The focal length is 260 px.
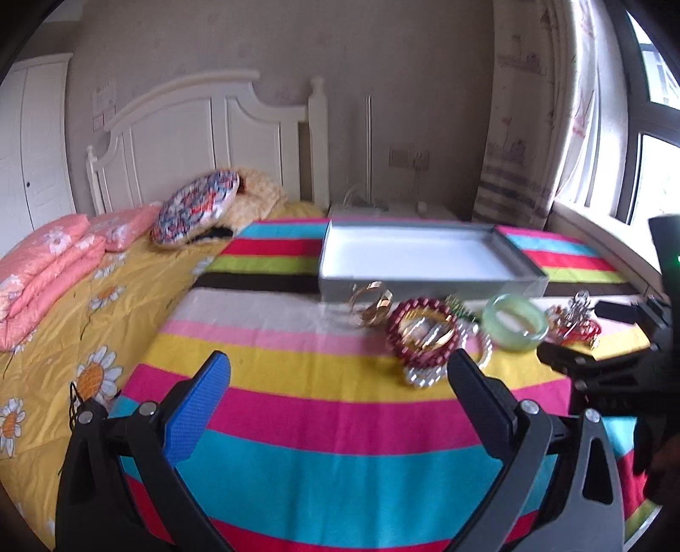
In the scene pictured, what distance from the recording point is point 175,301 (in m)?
0.534

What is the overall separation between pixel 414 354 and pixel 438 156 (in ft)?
3.520

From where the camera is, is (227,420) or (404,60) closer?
(227,420)

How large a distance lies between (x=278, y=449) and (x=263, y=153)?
1.119m

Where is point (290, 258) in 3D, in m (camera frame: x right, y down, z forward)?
(-0.071, -0.030, 0.372)

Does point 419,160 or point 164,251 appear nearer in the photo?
point 164,251

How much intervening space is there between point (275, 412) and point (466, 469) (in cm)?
14.2

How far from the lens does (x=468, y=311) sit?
254 mm

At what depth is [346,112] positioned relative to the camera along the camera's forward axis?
3.044 ft

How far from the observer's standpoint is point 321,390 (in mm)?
189

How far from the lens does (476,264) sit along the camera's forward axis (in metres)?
0.344

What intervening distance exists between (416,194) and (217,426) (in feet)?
3.777

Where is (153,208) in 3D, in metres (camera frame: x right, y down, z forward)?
(-0.919, -0.351, 1.023)

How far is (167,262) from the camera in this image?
72.2 centimetres

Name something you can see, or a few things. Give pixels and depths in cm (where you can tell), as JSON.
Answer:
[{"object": "jade bangle", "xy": [516, 339]}, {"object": "patterned round cushion", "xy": [196, 208], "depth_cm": 71.2}, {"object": "empty grey tray", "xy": [425, 286], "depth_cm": 26.5}, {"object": "white headboard", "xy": [204, 123], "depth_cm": 92.2}, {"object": "red bead bracelet", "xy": [397, 339]}]

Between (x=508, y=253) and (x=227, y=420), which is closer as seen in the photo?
(x=227, y=420)

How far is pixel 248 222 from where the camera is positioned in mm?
846

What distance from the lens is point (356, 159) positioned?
1035 mm
